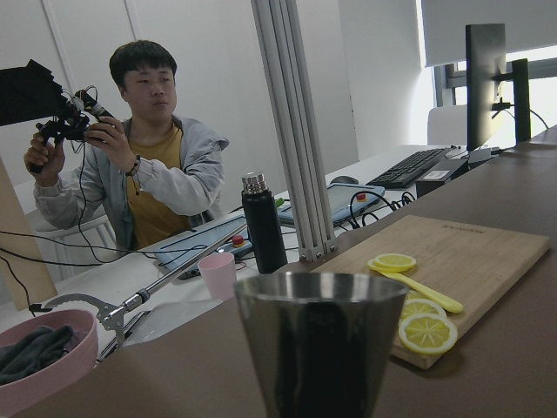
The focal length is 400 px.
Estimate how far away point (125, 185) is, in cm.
135.2
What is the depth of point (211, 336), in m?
0.536
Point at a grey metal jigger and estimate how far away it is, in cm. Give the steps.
Pixel: (319, 328)
Edge pixels: (249, 345), (391, 345)
Apparent size = 391 - 249 = 142 px
True size ≈ 5.4 cm
Distance = focal length * true size / apparent size = 400 * 5.4 / 142 = 15.2 cm
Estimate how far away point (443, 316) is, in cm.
44.2
